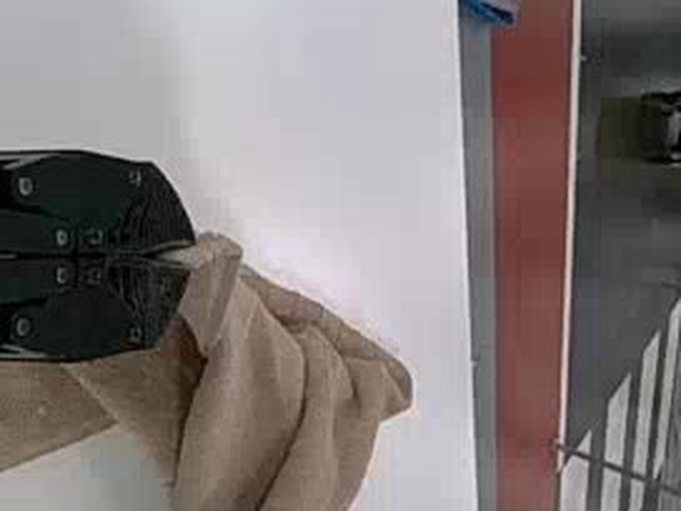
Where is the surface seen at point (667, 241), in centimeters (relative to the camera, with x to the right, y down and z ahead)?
(302.0, -12.7, 482.4)

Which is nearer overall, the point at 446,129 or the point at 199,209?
the point at 199,209

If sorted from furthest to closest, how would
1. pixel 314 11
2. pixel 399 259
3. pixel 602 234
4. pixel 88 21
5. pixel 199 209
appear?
pixel 602 234
pixel 399 259
pixel 314 11
pixel 199 209
pixel 88 21

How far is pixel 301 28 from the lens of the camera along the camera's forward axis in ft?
1.37

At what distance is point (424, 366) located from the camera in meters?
0.61

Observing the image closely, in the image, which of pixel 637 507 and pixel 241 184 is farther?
pixel 637 507

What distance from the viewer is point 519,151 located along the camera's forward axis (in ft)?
8.00

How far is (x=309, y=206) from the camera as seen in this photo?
0.45 metres

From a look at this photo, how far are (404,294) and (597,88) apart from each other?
3.04 meters

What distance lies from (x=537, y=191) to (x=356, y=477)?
8.096 ft

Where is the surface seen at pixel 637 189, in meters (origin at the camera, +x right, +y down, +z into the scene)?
(2.211, -0.495, 3.906)

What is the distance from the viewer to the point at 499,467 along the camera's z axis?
2.81 m

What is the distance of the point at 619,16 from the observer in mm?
3148

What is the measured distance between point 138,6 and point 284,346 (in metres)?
0.24

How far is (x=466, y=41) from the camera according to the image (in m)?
2.01

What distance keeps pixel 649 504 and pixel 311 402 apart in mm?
7263

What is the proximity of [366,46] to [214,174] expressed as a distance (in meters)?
0.19

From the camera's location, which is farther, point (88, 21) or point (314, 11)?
point (314, 11)

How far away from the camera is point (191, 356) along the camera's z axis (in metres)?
0.37

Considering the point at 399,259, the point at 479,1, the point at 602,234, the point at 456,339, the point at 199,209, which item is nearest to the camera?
the point at 199,209

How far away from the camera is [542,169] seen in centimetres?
264.3

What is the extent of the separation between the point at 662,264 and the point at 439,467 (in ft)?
16.37

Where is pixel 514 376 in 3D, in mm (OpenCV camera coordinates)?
(907, 633, 2773)
